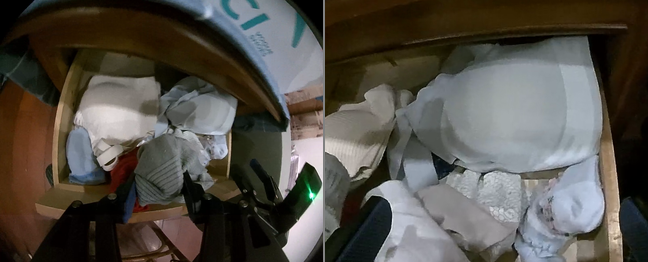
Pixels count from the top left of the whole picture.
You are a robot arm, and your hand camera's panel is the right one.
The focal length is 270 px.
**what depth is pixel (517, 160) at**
approx. 22.7 cm

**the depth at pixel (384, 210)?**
approx. 10.2 cm

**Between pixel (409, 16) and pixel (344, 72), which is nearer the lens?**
pixel (409, 16)

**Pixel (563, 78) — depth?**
approx. 20.4 cm

